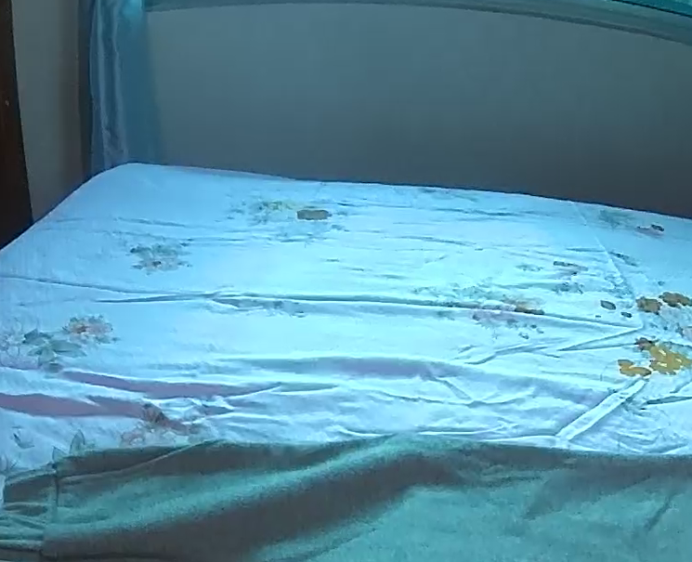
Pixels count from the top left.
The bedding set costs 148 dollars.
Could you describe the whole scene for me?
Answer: A bed is covered with a pale sheet printed with flowers and leaves, and the sheet is creased in many places. A plain greenish cloth lies across the near side. Behind the bed is a plain grayish surface, with light blue fabric hanging at the left, and everything has a bluish tint.
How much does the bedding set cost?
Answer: The bedding set costs 148 dollars.
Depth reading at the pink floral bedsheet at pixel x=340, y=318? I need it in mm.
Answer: 819
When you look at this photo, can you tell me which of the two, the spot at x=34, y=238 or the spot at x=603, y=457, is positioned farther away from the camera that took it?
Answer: spot at x=34, y=238
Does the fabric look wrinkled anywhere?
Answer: Yes, it has several creases.
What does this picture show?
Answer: It shows a bed with a wrinkled floral sheet and a greenish cloth across the front, in bluish light.
